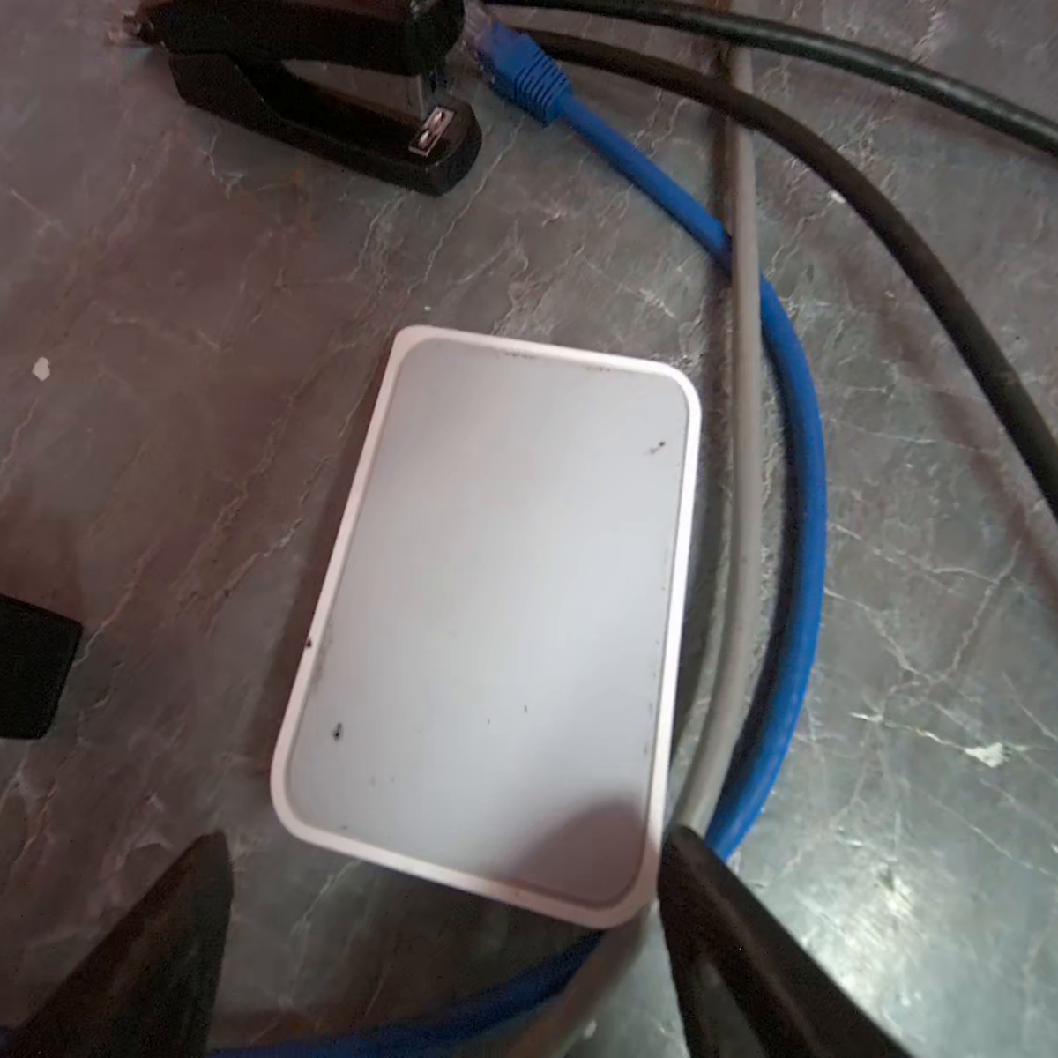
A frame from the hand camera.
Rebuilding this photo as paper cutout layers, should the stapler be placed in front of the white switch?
no
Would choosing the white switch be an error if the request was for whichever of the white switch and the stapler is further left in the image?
yes
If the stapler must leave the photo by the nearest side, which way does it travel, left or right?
left
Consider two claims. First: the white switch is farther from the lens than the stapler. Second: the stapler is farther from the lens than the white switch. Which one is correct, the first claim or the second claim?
the second claim
